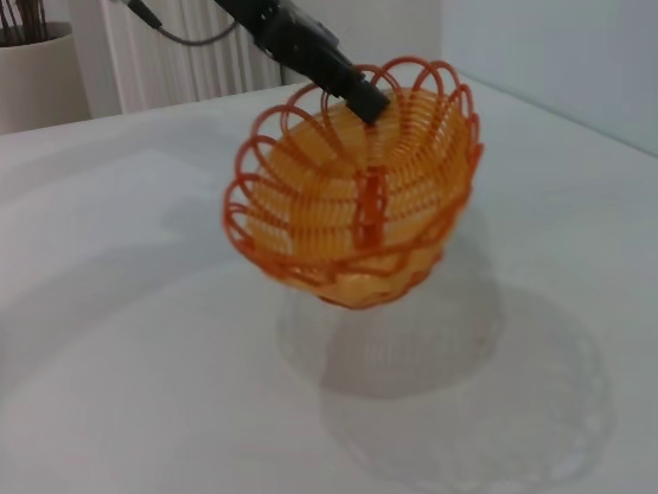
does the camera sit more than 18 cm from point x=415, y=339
yes
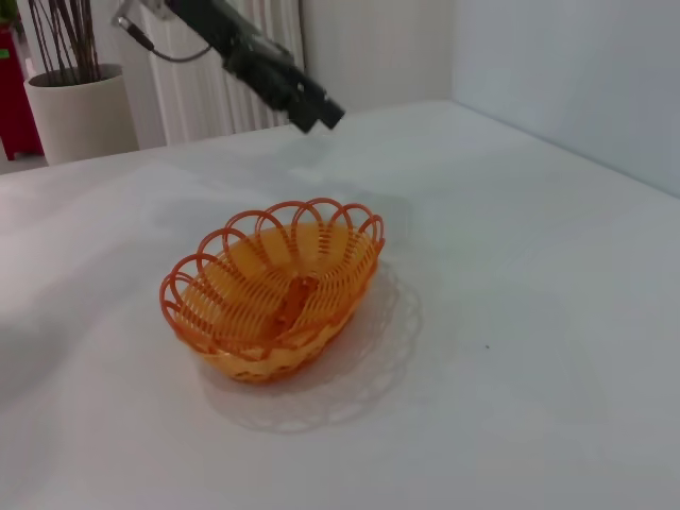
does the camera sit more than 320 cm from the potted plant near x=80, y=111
no
